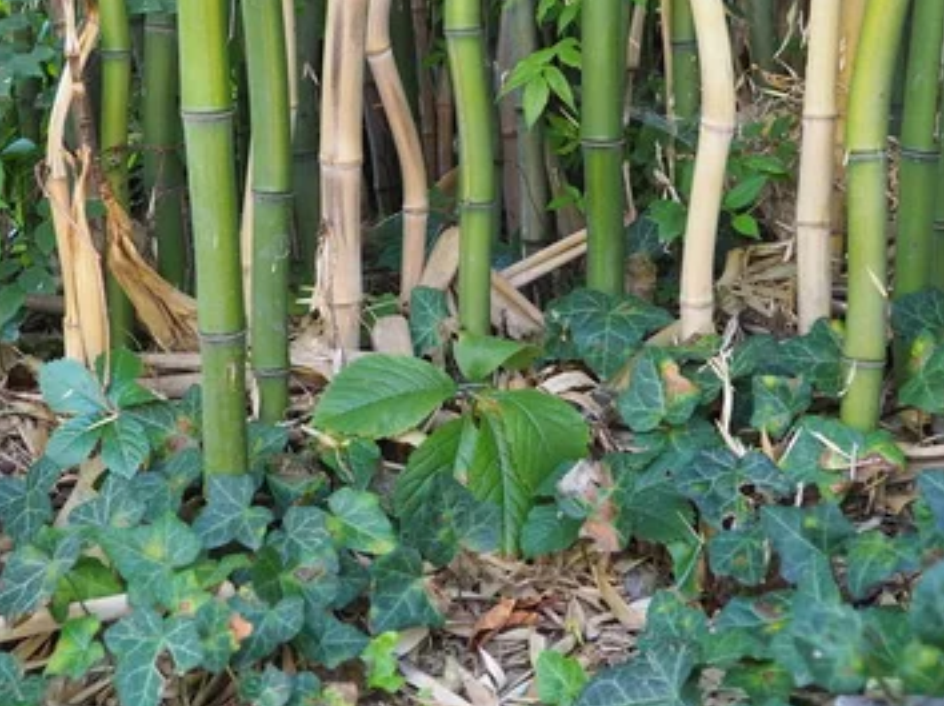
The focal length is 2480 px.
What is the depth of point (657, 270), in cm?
231.0
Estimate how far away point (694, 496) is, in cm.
193.1
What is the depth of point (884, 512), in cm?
196.9
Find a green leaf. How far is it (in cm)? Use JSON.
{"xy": [382, 395], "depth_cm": 199.9}
